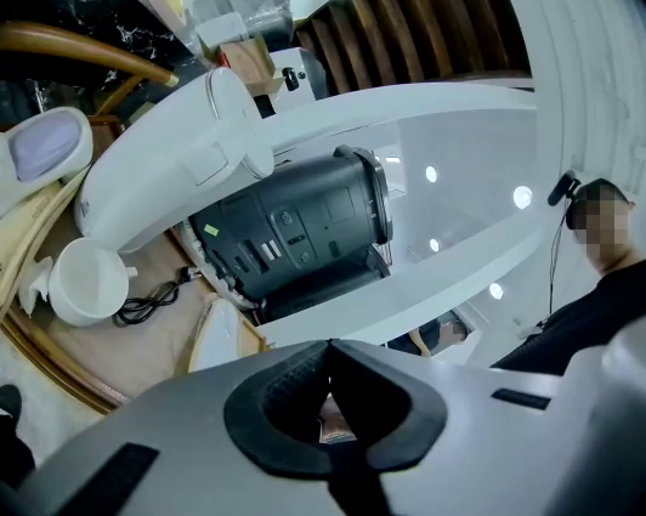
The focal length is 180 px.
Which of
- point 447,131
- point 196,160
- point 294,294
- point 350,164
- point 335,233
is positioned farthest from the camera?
point 447,131

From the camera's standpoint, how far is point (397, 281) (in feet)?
3.011

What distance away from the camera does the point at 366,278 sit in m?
1.214

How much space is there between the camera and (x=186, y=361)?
0.248 meters

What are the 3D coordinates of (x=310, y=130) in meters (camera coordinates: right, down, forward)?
(-0.045, -0.429, 0.541)

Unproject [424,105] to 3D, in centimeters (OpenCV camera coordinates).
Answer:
(39.5, -60.5, 53.3)

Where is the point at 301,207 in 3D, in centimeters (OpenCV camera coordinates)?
(-9.5, -22.8, 79.5)

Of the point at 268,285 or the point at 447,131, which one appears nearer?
the point at 268,285

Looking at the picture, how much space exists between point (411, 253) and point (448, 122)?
262.4cm

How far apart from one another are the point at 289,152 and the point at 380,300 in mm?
1881

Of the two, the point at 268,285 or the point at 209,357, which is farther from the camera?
the point at 268,285

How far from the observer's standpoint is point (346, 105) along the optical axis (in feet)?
1.670

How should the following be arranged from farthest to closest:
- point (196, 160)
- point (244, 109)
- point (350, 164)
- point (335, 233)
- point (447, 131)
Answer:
point (447, 131) → point (335, 233) → point (350, 164) → point (244, 109) → point (196, 160)

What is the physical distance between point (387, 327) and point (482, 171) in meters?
2.828

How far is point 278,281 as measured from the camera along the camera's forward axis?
3.277 feet

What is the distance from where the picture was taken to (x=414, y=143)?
2556mm

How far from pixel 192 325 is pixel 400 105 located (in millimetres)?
908

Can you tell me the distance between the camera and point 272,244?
85.5cm

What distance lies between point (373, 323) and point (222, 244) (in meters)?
0.778

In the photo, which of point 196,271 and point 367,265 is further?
point 367,265

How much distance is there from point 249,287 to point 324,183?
0.670m

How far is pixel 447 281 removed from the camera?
2.641 feet

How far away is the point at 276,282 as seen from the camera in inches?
39.38
